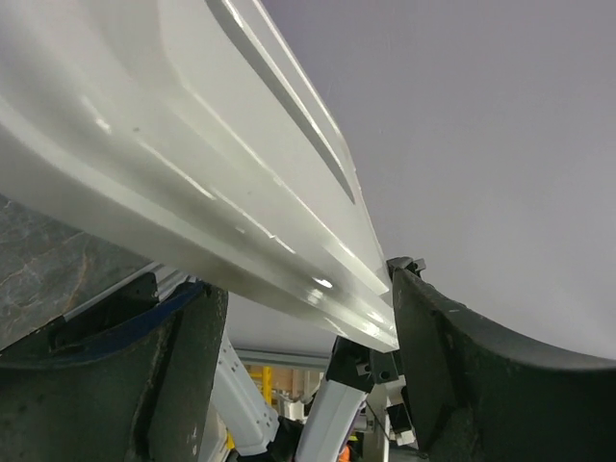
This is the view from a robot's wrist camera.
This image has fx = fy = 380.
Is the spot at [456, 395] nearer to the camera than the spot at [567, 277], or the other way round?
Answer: spot at [456, 395]
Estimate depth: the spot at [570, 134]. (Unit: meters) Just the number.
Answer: 0.617
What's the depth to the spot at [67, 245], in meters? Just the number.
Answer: 0.455
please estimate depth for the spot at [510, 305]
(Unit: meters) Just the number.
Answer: 0.729
